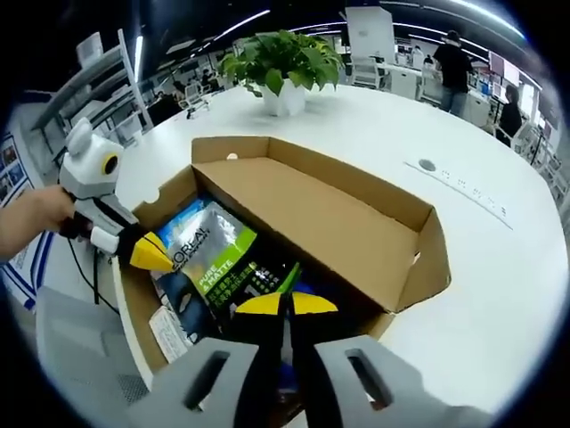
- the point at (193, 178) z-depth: 256 millimetres.
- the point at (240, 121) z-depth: 602 millimetres.
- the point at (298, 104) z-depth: 543 millimetres.
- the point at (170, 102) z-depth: 2002 millimetres.
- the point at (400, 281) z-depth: 111 millimetres.
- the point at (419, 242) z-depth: 160 millimetres.
